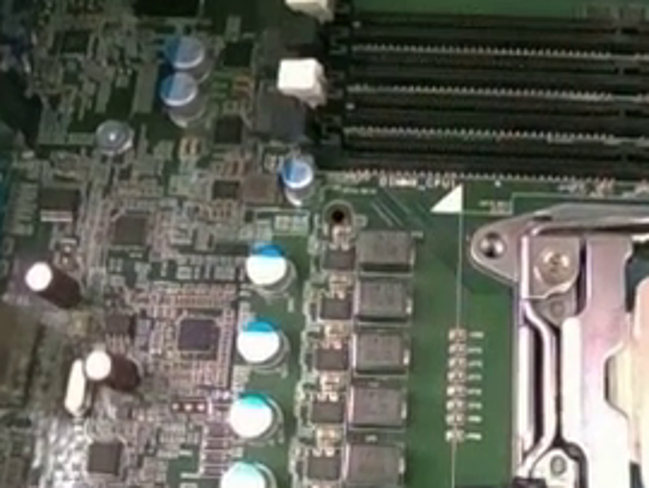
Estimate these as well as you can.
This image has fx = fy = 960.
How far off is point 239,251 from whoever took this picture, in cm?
20.1 cm
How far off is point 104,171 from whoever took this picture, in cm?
20.9 cm
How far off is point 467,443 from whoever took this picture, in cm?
18.5 cm
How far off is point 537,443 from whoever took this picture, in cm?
18.0 cm
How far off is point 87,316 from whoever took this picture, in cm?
20.0 cm
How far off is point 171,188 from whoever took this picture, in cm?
20.6 cm
